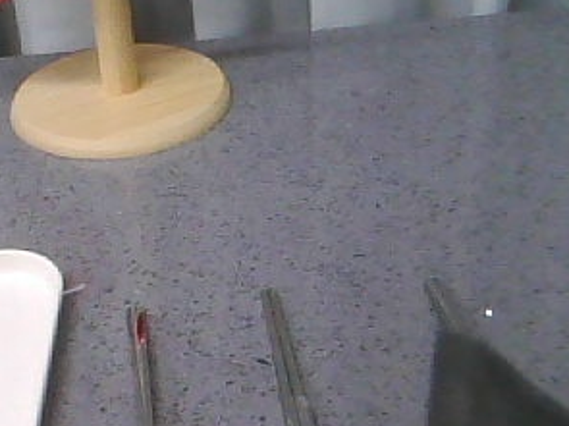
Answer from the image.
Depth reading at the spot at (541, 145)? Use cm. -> About 57.4 centimeters.
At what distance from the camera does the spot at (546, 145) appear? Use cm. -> Estimated at 57.4 centimeters.
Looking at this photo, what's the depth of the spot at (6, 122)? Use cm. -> I'd estimate 61.8 centimeters.
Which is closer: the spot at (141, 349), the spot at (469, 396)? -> The spot at (469, 396) is closer to the camera.
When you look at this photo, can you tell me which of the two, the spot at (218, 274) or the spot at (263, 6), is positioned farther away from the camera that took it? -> The spot at (263, 6), I'd say.
